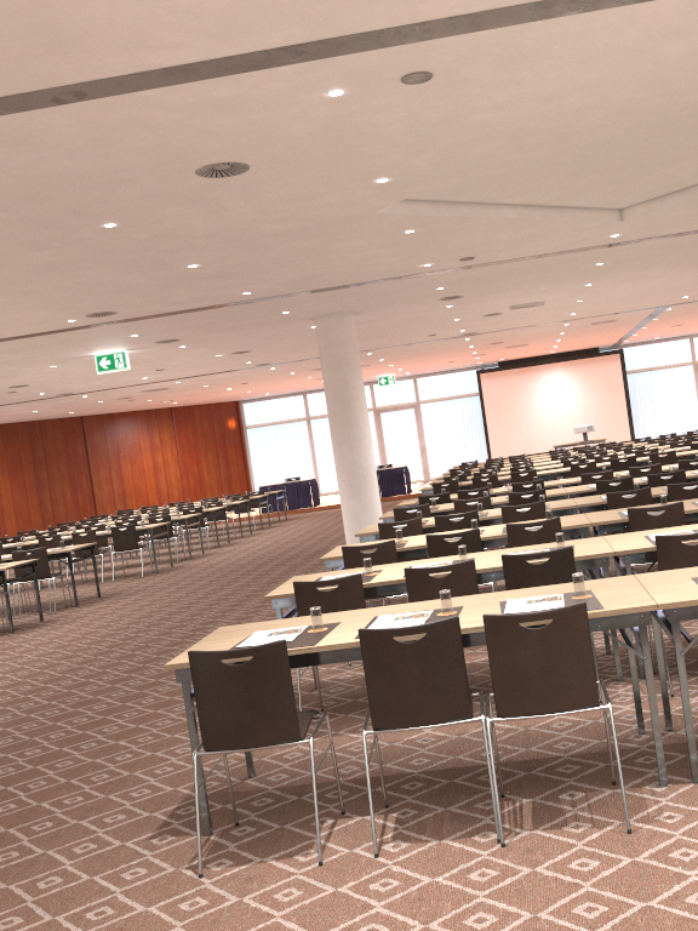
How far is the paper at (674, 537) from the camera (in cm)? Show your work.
Opposite edges: (649, 539), (697, 537)
Actual size ~ 33.4 cm
Size in pixels = sqrt((697 - 649)**2 + (539 - 537)**2) = 48 px
Focal length ~ 1070 px
Depth = focal length * actual size / size in pixels = 1070 * 33.4 / 48 = 744.5 cm
